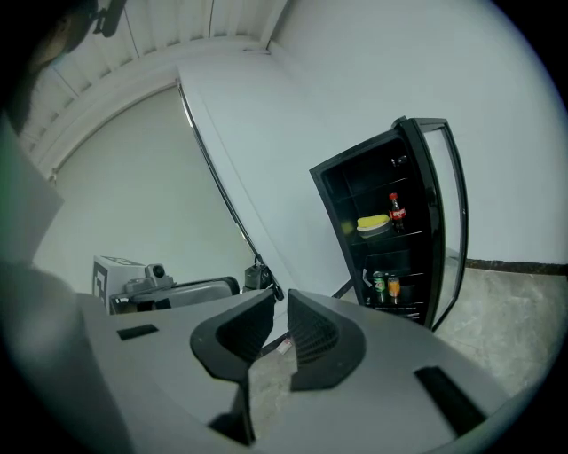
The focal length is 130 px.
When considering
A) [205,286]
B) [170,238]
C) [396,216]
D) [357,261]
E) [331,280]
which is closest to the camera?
[205,286]

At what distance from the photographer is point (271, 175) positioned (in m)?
0.884

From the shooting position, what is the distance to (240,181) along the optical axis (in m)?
0.812

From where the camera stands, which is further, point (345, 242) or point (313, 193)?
point (313, 193)

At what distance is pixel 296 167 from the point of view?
95.4 cm

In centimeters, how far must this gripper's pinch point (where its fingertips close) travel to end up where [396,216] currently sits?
57.4

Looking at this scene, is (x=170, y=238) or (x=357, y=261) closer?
(x=357, y=261)

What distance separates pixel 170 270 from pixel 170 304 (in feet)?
3.321

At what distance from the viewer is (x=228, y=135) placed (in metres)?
0.780

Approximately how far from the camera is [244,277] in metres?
0.979

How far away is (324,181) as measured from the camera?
527 millimetres

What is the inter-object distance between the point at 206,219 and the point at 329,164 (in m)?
0.849

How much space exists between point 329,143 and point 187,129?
1.220 m

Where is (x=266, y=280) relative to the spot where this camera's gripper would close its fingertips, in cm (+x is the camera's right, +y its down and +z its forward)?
(-12.4, 34.3, 81.3)

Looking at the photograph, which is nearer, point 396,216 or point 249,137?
point 396,216

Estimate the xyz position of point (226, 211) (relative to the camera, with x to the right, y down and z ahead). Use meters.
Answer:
(-0.418, -0.102, 0.917)

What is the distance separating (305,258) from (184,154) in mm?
1206

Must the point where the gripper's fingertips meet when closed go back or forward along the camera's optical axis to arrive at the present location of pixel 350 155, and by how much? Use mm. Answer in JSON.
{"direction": "forward", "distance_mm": 311}

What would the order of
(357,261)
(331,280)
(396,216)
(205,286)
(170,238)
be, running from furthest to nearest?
(331,280), (170,238), (357,261), (396,216), (205,286)

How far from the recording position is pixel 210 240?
0.883 meters

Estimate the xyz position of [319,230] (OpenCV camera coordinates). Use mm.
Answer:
(262, 35, 1013)

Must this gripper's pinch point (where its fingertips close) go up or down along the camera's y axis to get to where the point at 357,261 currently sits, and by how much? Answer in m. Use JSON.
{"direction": "down", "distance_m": 0.127}

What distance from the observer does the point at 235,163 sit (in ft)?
2.627

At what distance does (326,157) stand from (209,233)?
1.121 metres

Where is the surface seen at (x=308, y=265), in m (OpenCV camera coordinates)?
(0.176, 0.301, 0.978)

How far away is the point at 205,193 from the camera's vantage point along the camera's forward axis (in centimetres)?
86.4
